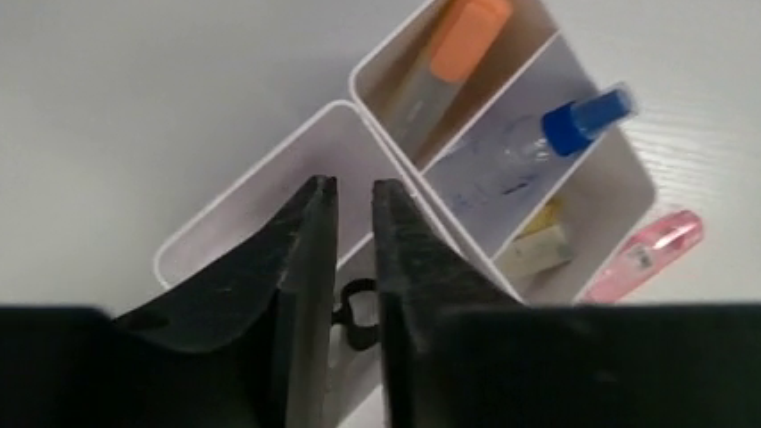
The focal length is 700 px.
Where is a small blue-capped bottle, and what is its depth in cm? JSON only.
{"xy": [499, 164], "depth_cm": 34.0}
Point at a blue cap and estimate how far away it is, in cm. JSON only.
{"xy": [574, 125], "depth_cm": 31.6}
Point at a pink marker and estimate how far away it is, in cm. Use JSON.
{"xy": [672, 236], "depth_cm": 40.8}
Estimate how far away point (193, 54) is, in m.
0.40
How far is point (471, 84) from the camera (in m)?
0.33
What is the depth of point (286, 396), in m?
0.08
